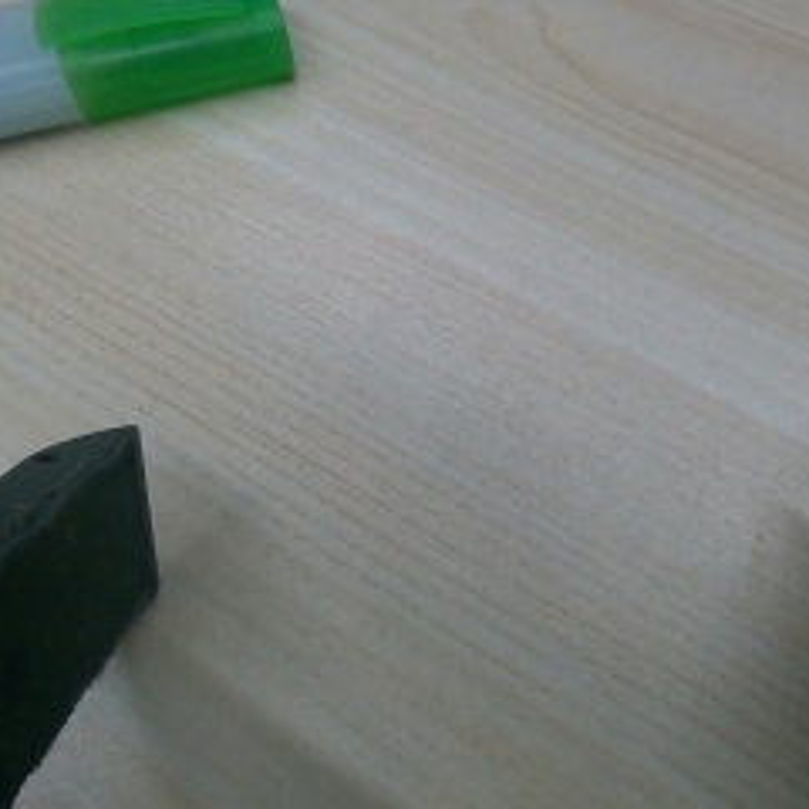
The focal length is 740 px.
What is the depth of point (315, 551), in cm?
10.0
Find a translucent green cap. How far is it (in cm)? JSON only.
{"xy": [156, 55], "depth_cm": 12.9}
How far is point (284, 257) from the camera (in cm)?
12.3
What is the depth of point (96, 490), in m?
0.071
